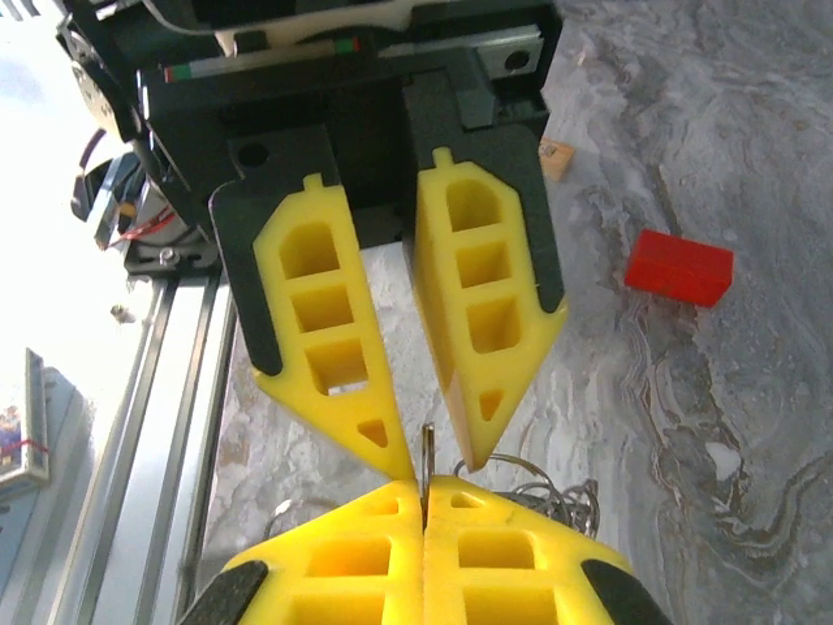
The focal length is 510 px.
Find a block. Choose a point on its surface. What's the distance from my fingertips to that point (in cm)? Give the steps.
Where the fingertips would meet: pixel (424, 505), depth ≈ 9.3 cm
Block: pixel (674, 267), depth ≈ 32.8 cm
Forward = object depth − fingertip depth = 32.8 − 9.3 = 23.5 cm
Right of the fingertips ≈ 16.5 cm
Down from the fingertips ≈ -6.5 cm
Straight-line distance = √(forward² + right² + down²) = √(23.5² + 16.5² + (-6.5)²) = 29.4 cm
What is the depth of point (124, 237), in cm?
37.3
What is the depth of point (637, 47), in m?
0.524
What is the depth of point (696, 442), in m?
0.294
